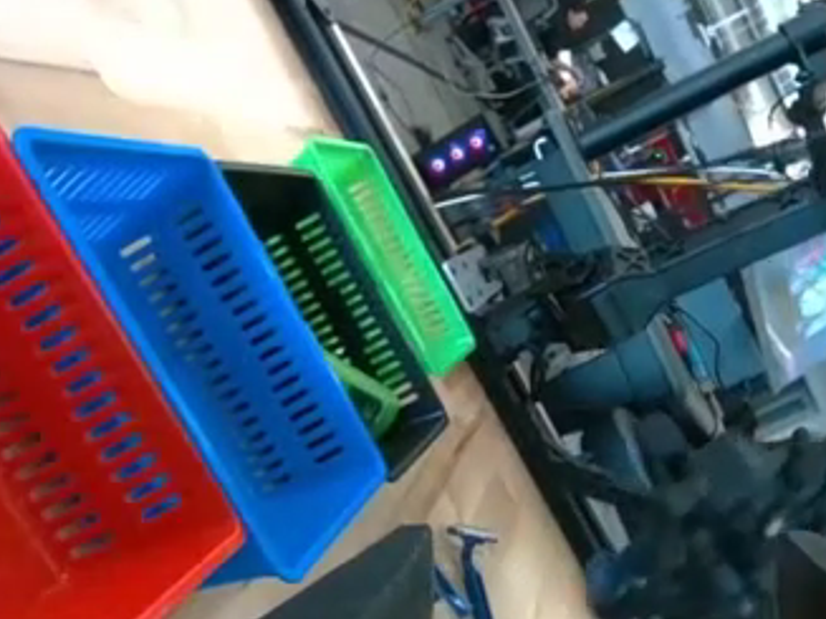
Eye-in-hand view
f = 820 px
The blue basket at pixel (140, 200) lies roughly 31 cm from the fingertips.
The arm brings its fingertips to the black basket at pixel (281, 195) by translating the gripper 15 cm left, 2 cm up and 37 cm forward.
